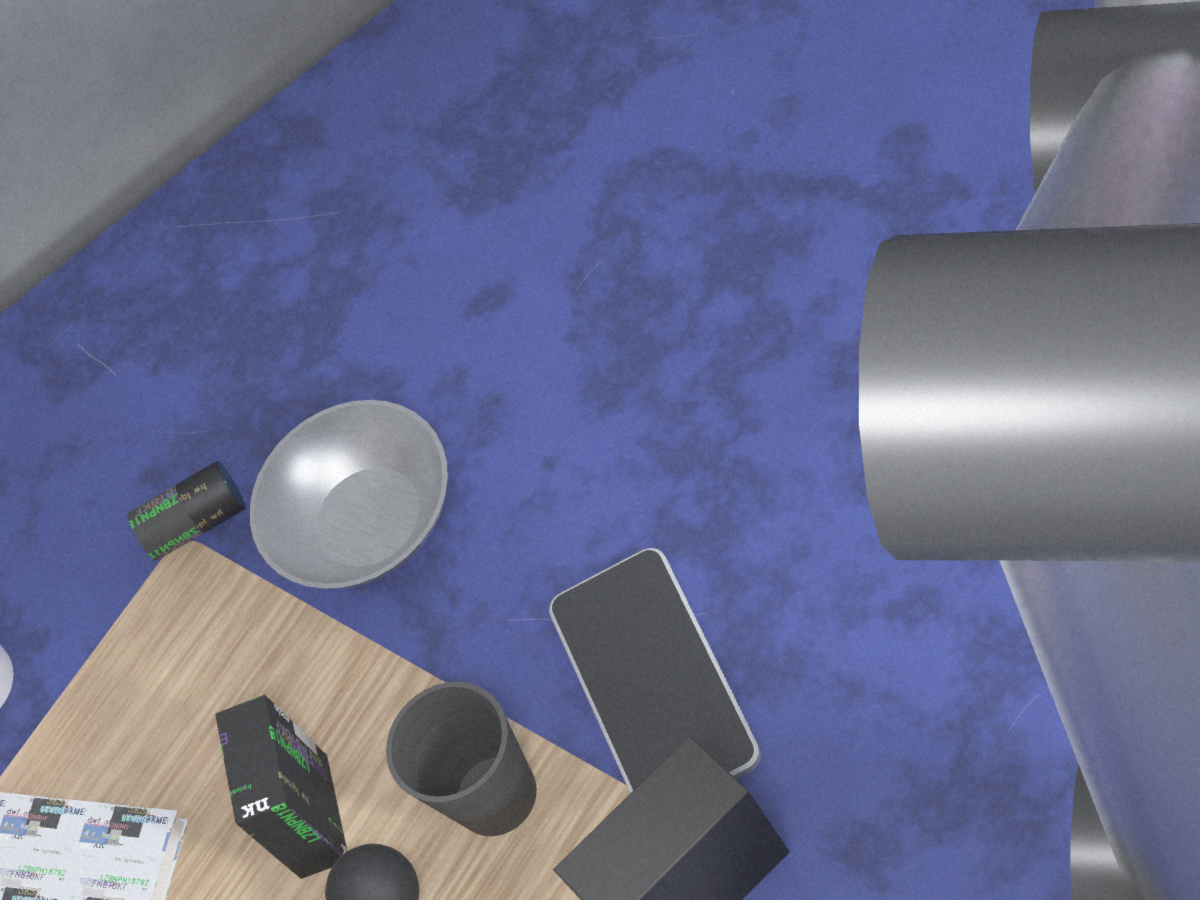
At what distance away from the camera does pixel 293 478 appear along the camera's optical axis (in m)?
1.446

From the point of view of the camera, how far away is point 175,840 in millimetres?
1366

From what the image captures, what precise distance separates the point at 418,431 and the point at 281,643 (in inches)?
5.65

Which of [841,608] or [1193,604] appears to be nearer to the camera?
[1193,604]

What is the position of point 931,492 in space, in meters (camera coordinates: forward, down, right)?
(0.666, 0.011, 0.089)

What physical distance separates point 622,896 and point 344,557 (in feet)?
1.074

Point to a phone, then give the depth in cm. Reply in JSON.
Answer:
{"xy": [650, 668], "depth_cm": 132.5}

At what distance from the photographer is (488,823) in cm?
129.1

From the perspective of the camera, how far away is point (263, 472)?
143.4cm

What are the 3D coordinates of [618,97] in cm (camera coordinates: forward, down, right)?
(153.5, -21.8, 1.1)

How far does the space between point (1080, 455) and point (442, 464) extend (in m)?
0.781

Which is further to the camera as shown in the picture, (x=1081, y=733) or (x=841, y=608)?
(x=841, y=608)

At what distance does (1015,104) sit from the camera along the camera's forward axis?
4.737 ft

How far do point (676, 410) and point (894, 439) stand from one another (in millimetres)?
750

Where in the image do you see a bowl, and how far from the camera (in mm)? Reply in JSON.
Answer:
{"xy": [349, 495], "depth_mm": 1446}

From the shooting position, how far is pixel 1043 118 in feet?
3.053

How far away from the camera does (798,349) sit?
1.407 meters

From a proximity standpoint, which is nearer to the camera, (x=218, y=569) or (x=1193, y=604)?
(x=1193, y=604)

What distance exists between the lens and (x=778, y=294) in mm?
1429
